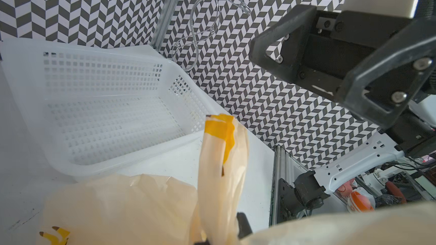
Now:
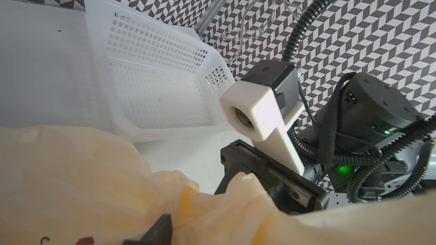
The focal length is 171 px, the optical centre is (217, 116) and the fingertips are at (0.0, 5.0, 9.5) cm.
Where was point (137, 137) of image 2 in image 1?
[92, 174]
